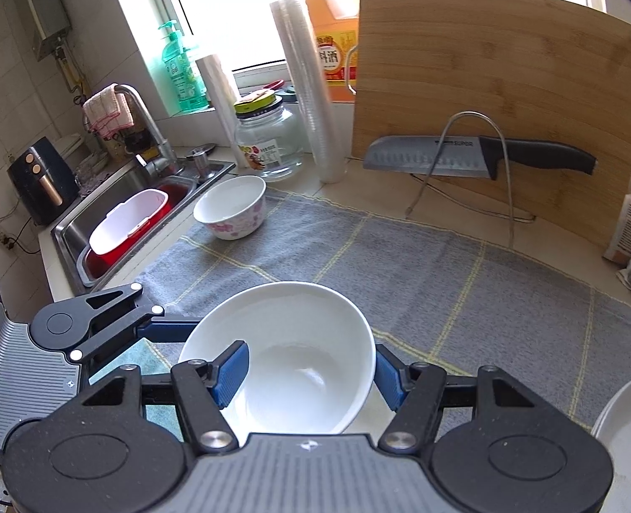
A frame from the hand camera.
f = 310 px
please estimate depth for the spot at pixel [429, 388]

In camera coordinates, the spot at pixel [429, 388] has a depth of 7.6cm.

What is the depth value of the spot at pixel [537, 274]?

The camera's distance to the spot at pixel [537, 274] comes out to 27.8cm.

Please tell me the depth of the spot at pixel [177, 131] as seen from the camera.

Along the camera's viewing axis, the spot at pixel [177, 131] is 82.3cm out.

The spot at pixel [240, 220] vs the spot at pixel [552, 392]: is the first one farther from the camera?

Yes.

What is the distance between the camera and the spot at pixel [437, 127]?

The depth of the spot at pixel [437, 127] is 31.9cm.

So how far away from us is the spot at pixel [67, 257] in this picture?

The depth at the spot at pixel [67, 257] is 60.4cm.

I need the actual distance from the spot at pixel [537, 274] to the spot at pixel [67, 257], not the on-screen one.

The estimated distance from the spot at pixel [67, 257] to the spot at pixel [537, 274] is 92.7cm.

